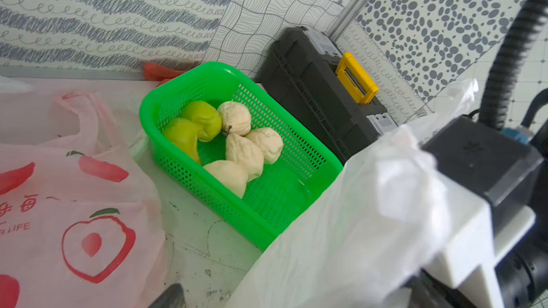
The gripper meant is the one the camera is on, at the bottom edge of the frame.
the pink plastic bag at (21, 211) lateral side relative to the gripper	left
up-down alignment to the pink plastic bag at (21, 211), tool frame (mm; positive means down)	77
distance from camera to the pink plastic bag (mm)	251
